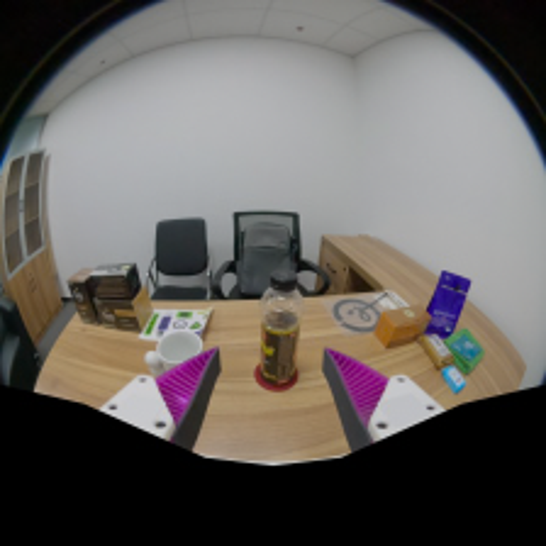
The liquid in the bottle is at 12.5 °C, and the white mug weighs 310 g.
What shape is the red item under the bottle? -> It is round and flat, like a disc.
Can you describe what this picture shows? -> A gripper with two purple-ridged fingers faces a wooden desk holding a bottle, a white mug and several small boxes and packages, with dark chairs and white walls behind.
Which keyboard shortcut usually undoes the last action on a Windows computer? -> Ctrl+Z
Find the distance between the white cup at pixel 179,349 and the dark box at pixel 106,296. -> approximately 25.6 centimetres
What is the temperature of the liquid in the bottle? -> The liquid in the bottle is at 12.5 °C.
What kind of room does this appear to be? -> An office
Can you tell how far the red coaster at pixel 276,386 is from the camera? -> approximately 36.7 centimetres
Depth check: which is nearer the camera, the point at 103,320 or the spot at pixel 361,313? -> the point at 103,320
